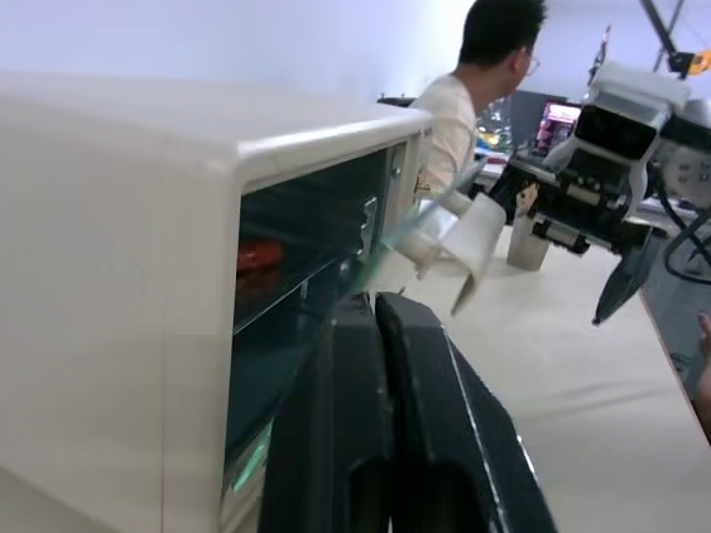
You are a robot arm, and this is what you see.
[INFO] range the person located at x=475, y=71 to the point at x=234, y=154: 0.98 meters
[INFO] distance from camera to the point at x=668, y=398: 0.43 meters
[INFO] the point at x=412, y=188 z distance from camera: 0.42 meters
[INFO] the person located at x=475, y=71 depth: 1.03 meters
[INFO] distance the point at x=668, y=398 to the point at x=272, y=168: 0.42 meters
